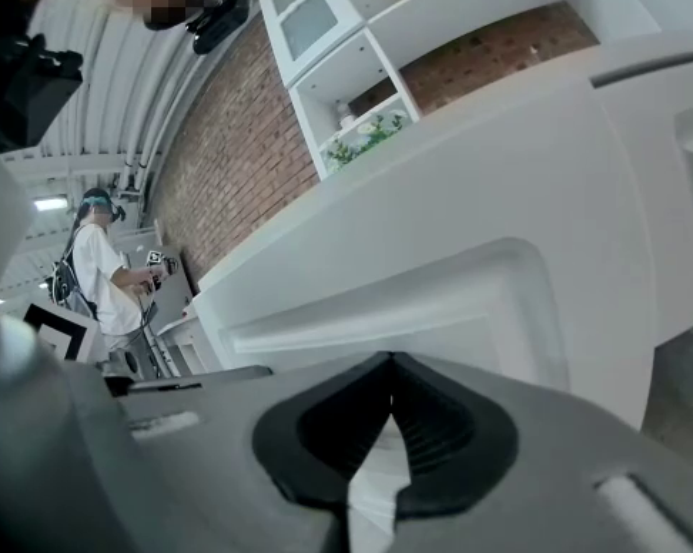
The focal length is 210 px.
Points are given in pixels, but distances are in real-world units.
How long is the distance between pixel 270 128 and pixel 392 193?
1.243 m

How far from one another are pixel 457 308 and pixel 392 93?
871mm

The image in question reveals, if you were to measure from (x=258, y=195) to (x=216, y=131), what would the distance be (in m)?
0.719

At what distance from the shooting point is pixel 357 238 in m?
0.105

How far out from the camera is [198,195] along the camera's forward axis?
1.565 m

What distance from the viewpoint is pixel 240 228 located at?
1.334m

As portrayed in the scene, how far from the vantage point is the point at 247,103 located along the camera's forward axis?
1.038 meters

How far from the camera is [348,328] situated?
12.5 centimetres

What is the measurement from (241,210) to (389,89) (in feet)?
3.550

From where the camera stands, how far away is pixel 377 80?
0.551m

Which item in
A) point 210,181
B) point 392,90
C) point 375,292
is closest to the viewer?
point 375,292

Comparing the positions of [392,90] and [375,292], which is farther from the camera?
[392,90]

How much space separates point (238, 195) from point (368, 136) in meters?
1.213

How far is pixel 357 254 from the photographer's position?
0.353 ft

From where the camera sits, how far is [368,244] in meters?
0.103

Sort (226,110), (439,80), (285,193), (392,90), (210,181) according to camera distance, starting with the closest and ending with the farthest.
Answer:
(439,80), (392,90), (285,193), (226,110), (210,181)

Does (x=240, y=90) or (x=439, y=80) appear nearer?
(x=439, y=80)

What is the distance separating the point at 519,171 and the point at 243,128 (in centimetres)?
151.6

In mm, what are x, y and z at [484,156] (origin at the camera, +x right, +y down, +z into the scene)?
(54, -48, 66)

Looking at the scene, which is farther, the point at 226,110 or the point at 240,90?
the point at 226,110

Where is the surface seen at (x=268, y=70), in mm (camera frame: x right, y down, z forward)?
(-506, -1121, 896)

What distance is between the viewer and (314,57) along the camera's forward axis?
1.403 feet

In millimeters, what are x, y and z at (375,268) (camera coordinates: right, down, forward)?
(14, -4, 105)
